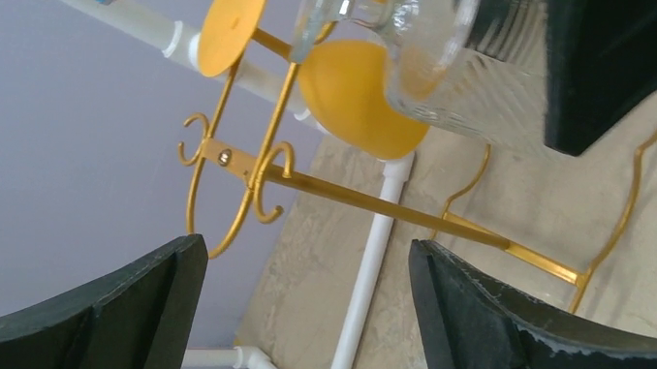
Measured only along the gripper's pointing direction, how far away from the fingertips is the white pipe at <343, 355>?
a) 215 mm b) 102 mm
b)
Find the left/right offset of the white pipe at <343, 355> relative to the tips of the gripper.
a) left 28 mm b) right 28 mm
b)
